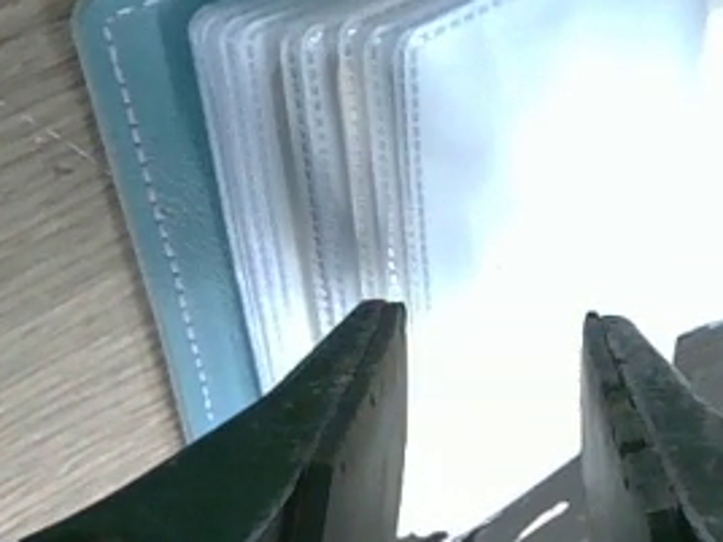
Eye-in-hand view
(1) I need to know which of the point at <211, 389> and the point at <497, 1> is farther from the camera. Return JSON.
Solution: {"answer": "point at <211, 389>"}
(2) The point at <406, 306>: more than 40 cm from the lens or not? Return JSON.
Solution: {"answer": false}
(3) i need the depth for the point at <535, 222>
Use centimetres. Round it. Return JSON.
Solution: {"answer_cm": 16}
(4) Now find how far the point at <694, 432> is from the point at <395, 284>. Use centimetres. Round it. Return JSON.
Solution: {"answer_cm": 6}
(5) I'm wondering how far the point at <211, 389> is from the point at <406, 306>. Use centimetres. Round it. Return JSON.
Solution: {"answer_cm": 4}
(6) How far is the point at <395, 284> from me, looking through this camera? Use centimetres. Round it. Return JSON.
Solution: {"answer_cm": 16}
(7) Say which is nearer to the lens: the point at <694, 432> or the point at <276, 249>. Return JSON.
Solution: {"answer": "point at <694, 432>"}
